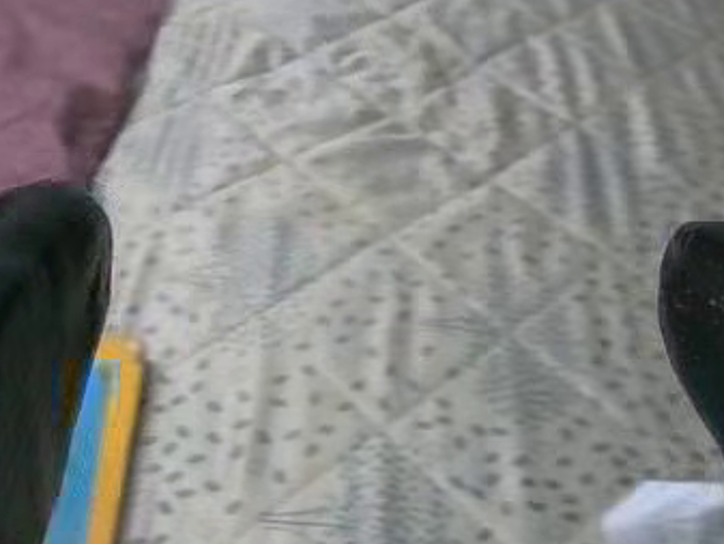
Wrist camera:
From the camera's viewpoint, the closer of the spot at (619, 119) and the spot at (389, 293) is the spot at (389, 293).
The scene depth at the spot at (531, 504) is 44 cm.
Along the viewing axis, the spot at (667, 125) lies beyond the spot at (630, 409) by 17 cm.
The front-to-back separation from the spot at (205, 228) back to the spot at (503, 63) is 15 cm.
